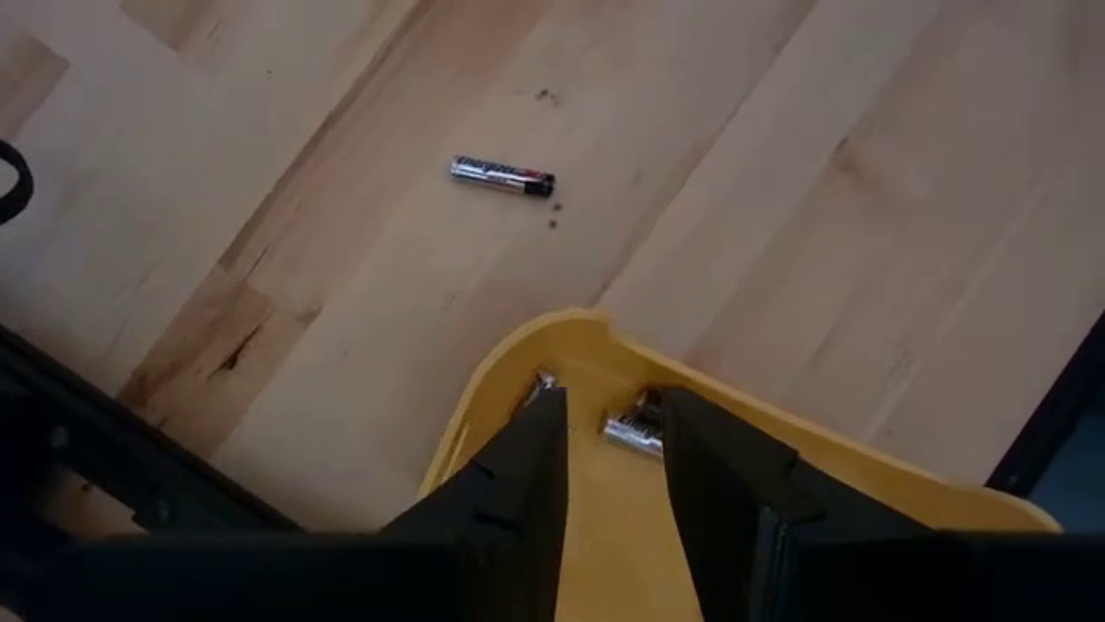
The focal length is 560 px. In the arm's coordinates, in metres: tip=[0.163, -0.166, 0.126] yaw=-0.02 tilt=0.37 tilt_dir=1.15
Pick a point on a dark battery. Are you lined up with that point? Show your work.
Dark battery: pixel (489, 173)
Where the gripper would land: (537, 358)
Offset right in the picture ≈ -0.020 m
Offset up in the picture ≈ 0.077 m
Picture right, in the arm's axes = (cos(yaw), sin(yaw)) = (cos(-0.02), sin(-0.02)) = (1.000, -0.020)
Picture up, in the arm's axes = (-sin(yaw), cos(yaw)) = (0.020, 1.000)
Move = offset right × picture right + offset up × picture up = -0.020 × (1.000, -0.020) + 0.077 × (0.020, 1.000) = (-0.018, 0.077) m
Goal = tip + move = (0.163, -0.166) + (-0.018, 0.077) = (0.145, -0.089) m
Distance to move = √((-0.018)² + 0.077²) = 0.079 m
Lined up (within 0.02 m)? 0.079 ≥ 0.02, so no
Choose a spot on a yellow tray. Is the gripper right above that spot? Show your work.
Yellow tray: pixel (624, 571)
Where the gripper would land: (537, 358)
Offset right in the picture ≈ 0.038 m
Offset up in the picture ≈ -0.094 m
Picture right, in the arm's axes = (cos(yaw), sin(yaw)) = (cos(-0.02), sin(-0.02)) = (1.000, -0.020)
Picture up, in the arm's axes = (-sin(yaw), cos(yaw)) = (0.020, 1.000)
Move = offset right × picture right + offset up × picture up = 0.038 × (1.000, -0.020) + (-0.094) × (0.020, 1.000) = (0.036, -0.095) m
Goal = tip + move = (0.163, -0.166) + (0.036, -0.095) = (0.199, -0.261) m
Distance to move = √(0.036² + (-0.095)²) = 0.102 m
Lined up (within 0.02 m)? 0.102 ≥ 0.02, so no
